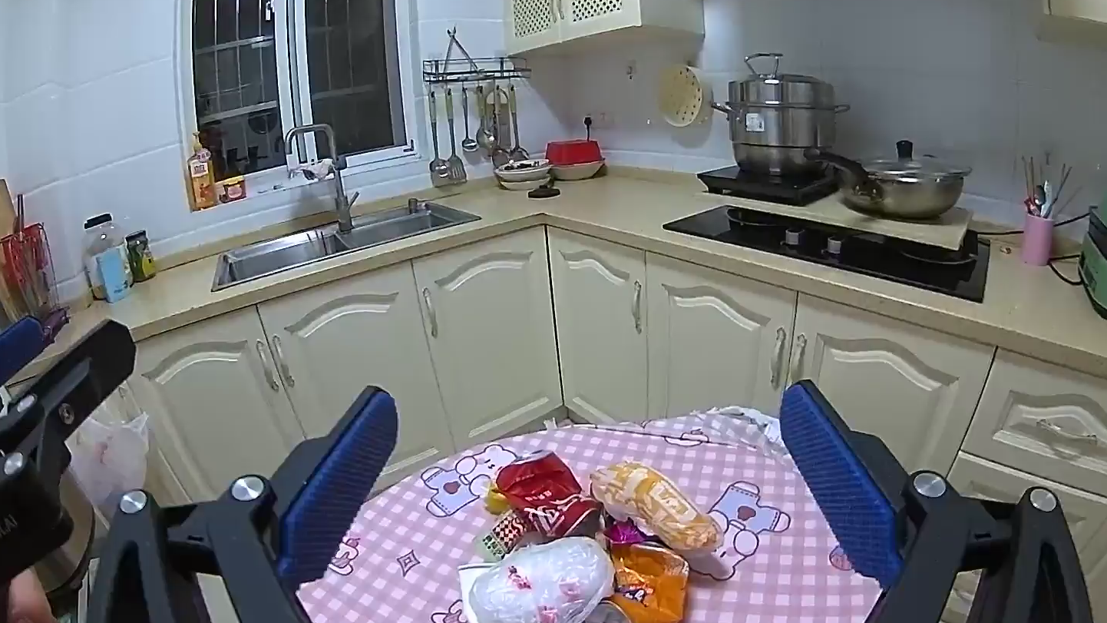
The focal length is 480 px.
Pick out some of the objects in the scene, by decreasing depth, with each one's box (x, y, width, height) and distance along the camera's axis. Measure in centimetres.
1. stainless steel sink: [212, 199, 268, 92], 116.4 cm
2. stainless steel steamer pot: [713, 53, 136, 123], 101.2 cm
3. black gas stove: [664, 207, 326, 95], 73.1 cm
4. yellow snack wrapper: [483, 481, 29, 35], 44.3 cm
5. crushed red can: [495, 450, 106, 90], 43.6 cm

